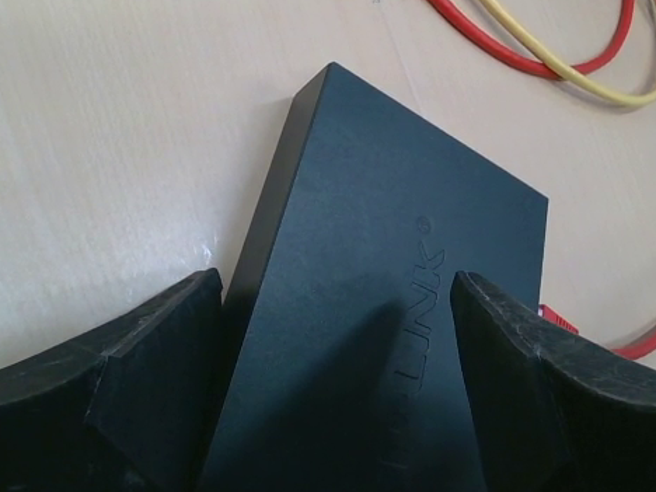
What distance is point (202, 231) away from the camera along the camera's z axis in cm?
15.6

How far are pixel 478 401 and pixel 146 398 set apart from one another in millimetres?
71

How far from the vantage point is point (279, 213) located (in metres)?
0.141

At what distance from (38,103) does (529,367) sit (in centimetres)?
13.1

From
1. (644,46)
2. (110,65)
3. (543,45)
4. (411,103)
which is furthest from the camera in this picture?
(644,46)

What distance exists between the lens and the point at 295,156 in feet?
0.488

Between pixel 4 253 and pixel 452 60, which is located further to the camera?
pixel 452 60

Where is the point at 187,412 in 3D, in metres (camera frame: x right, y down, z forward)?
(-0.031, 0.036, 0.123)

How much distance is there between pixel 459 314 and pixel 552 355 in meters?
0.058

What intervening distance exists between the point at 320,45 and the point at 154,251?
0.094 metres

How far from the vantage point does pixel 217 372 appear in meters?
0.134

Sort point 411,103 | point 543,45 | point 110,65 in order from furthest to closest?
point 543,45 > point 411,103 > point 110,65

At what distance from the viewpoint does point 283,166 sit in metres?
0.156

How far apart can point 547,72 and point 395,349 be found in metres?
0.174

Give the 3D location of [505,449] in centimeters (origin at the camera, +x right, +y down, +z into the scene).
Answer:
(3.3, 3.8, 10.2)

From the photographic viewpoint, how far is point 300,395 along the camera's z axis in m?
0.131

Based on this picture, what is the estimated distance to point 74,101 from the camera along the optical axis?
0.145m

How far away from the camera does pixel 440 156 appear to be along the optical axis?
0.171 metres

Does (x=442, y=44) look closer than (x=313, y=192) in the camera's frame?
No

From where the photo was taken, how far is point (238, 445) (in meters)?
0.122

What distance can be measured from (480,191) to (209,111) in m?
0.090

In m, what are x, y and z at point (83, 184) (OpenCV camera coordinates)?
(-0.062, -0.016, 0.143)
